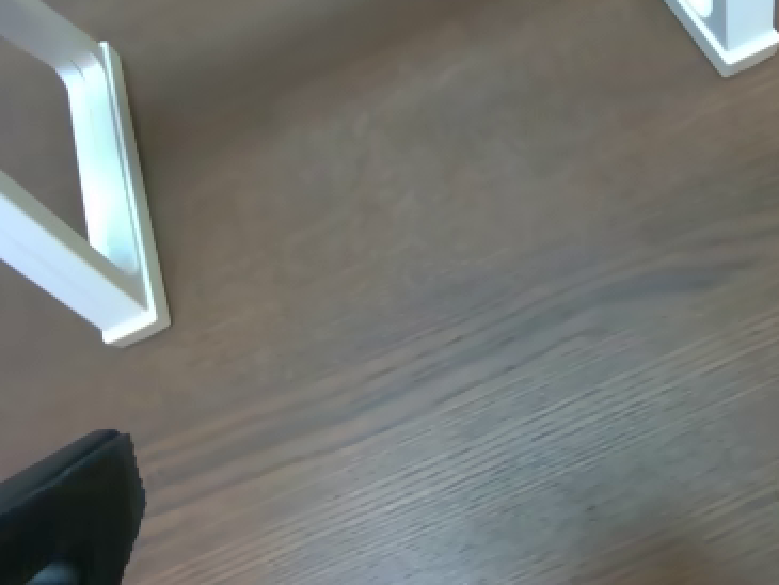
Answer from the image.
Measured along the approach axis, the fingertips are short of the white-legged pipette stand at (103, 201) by 21 centimeters.
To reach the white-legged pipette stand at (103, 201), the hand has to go left.
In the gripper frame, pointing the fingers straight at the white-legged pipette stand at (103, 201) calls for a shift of 17 centimeters to the left and 7 centimeters down.
